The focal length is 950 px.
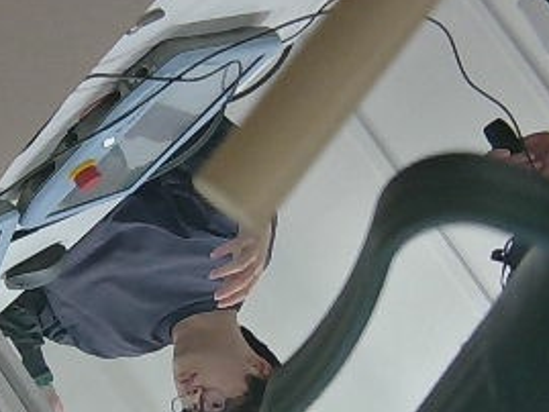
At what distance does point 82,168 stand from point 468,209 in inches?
33.91

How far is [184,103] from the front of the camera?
39.87 inches

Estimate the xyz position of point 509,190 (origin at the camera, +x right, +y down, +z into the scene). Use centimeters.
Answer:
(3.0, -0.2, 12.8)

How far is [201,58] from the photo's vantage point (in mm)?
909

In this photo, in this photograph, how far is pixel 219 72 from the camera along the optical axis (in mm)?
991

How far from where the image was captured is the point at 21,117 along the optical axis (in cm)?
50.2

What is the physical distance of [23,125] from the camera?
0.513 m

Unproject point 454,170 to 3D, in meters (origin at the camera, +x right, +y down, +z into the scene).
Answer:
(0.024, -0.005, 0.129)

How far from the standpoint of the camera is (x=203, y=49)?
0.905 m

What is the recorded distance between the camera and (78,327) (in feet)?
5.602

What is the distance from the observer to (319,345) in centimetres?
15.4

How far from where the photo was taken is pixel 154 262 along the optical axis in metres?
1.613

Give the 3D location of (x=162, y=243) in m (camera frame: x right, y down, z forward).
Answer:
(-0.189, 0.063, 1.593)
